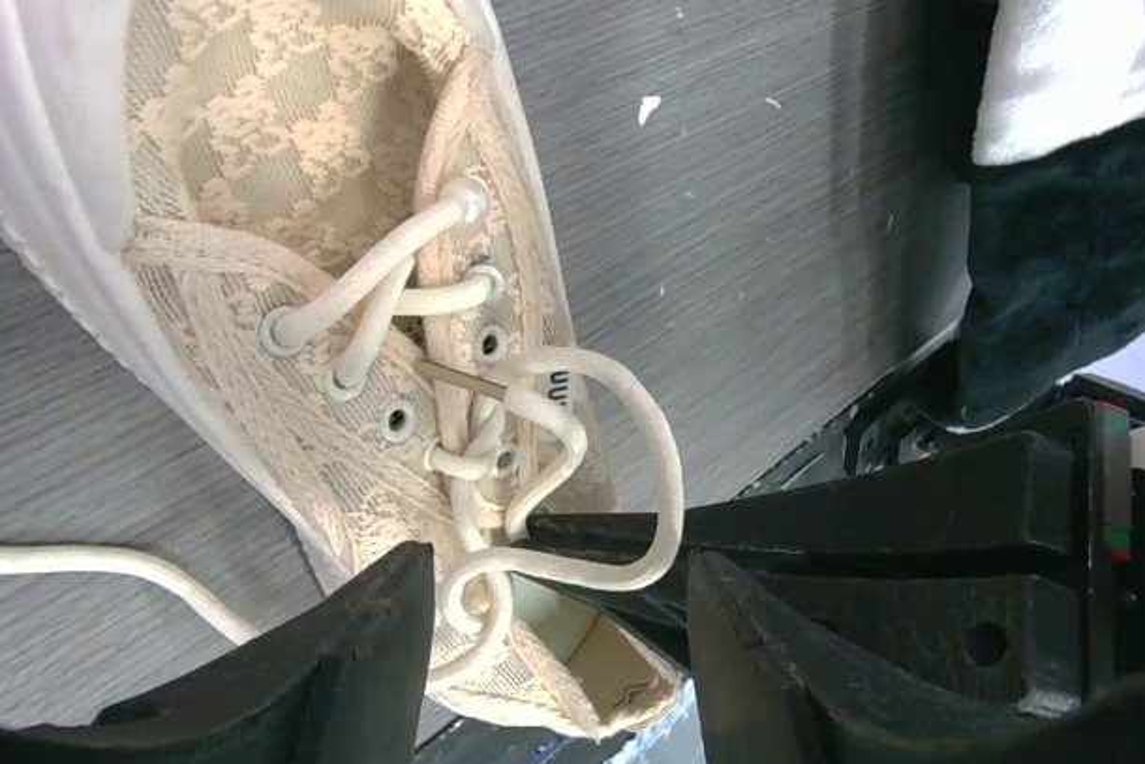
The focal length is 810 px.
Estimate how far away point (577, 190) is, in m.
0.239
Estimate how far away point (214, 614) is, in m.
0.194
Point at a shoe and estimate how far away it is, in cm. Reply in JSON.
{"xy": [235, 160], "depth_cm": 13.8}
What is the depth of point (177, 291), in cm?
12.6
